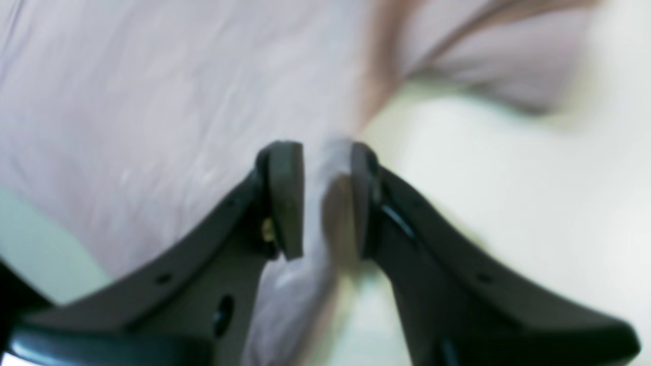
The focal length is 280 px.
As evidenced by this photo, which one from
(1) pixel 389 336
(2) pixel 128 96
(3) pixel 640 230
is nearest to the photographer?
(3) pixel 640 230

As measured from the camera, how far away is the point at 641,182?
0.347 ft

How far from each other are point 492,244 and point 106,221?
26.7 cm

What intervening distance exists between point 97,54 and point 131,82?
46 mm

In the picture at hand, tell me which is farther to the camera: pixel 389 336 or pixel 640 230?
pixel 389 336

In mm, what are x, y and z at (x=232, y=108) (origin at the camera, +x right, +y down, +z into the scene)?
(-58, -47, 174)

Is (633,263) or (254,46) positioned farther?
(254,46)

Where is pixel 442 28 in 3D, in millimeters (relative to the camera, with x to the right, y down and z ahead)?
(54, -72, 129)

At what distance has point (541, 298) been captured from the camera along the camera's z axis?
0.051m

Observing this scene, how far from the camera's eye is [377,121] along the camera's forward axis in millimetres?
143

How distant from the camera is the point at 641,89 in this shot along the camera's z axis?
10.4 cm

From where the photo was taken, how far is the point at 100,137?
21.6 cm

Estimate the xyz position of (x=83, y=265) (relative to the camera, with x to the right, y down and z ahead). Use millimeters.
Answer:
(-206, 70, 234)

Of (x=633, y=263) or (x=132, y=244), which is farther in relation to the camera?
(x=132, y=244)

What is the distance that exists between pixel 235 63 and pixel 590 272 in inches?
8.22

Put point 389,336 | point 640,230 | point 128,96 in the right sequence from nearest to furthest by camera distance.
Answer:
point 640,230 < point 389,336 < point 128,96

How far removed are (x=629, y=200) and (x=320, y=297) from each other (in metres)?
0.146

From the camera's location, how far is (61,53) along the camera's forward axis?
228 mm

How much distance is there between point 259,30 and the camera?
0.542 ft

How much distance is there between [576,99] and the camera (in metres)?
0.112

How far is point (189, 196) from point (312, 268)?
9.8 cm

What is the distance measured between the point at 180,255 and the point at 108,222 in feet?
0.680

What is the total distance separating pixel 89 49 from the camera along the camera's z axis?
0.216 m
